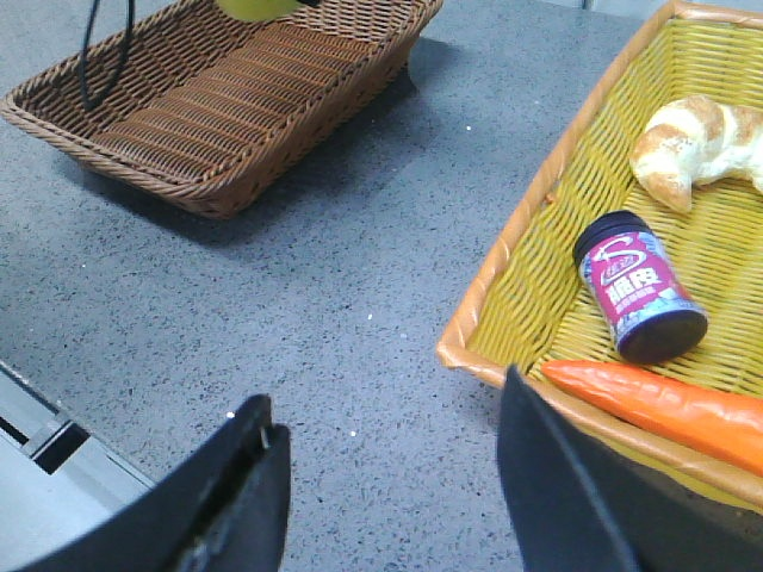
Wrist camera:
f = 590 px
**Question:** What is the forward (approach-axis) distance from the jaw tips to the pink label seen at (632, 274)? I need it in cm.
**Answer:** 20.4 centimetres

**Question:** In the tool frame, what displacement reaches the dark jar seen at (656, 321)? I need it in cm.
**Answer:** right by 13.8 centimetres / down by 5.9 centimetres / forward by 17.7 centimetres

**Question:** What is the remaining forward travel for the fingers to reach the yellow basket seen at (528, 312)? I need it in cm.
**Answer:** 20.7 centimetres

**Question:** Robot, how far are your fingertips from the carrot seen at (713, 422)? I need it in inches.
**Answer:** 8.8 inches

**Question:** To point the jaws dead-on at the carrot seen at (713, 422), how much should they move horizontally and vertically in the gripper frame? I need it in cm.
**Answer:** right by 15.2 centimetres / down by 9.1 centimetres

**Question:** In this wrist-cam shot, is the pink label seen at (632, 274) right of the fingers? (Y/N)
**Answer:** Y

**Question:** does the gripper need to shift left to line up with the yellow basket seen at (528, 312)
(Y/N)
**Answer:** N

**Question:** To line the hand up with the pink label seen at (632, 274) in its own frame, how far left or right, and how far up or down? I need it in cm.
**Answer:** right by 13.4 centimetres / down by 4.3 centimetres

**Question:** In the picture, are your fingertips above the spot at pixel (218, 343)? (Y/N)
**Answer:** N

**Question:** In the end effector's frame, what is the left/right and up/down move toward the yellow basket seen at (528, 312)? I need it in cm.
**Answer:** right by 8.1 centimetres / down by 6.8 centimetres

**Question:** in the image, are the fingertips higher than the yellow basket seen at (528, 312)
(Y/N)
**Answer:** N

